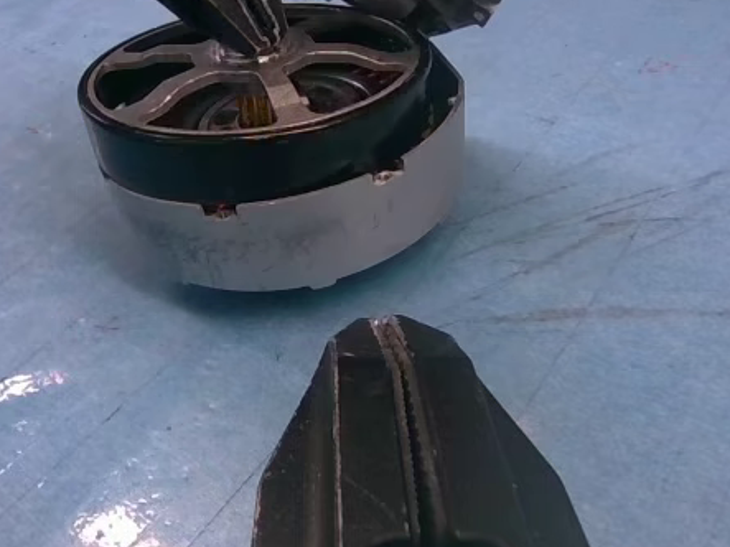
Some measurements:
Along its longest axis, the grey motor housing measures 0.08 metres.
The width across the grey motor housing works out to 0.05 metres.
